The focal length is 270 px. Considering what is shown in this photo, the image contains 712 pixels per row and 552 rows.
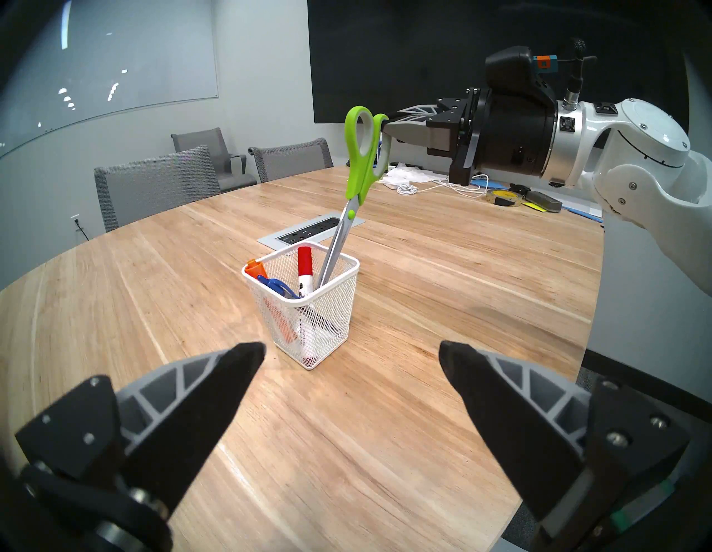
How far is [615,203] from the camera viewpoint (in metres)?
0.190

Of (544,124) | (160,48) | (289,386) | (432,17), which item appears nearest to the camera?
(544,124)

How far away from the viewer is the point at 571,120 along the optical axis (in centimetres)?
18.5

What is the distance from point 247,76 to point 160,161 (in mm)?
1438

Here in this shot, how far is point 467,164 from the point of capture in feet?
0.726

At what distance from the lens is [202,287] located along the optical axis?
0.444m

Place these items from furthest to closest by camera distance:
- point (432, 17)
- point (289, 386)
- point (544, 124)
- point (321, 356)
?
point (432, 17) → point (321, 356) → point (289, 386) → point (544, 124)

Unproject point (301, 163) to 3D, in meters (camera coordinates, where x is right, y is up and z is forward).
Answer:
(-0.257, 0.534, 1.277)

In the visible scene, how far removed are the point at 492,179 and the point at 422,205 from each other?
0.527 m

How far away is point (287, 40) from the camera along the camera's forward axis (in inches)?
58.16

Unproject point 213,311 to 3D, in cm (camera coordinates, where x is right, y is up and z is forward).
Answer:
(-21.0, -5.6, 38.9)

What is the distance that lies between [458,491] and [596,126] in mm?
316

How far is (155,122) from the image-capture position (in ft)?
6.320

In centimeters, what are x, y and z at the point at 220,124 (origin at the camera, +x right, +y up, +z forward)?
(-125.1, 140.0, 234.3)

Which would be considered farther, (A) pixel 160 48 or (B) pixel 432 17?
(A) pixel 160 48

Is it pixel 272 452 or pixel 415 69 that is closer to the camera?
pixel 272 452

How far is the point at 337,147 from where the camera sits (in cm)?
160.7

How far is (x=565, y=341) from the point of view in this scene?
32.5cm

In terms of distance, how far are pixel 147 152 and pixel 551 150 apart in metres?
2.745

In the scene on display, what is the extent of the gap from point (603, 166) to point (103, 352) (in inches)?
23.65

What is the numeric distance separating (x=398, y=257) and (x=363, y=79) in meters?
1.084

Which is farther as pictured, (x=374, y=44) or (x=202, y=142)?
(x=202, y=142)

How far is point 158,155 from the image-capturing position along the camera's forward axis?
203.9cm
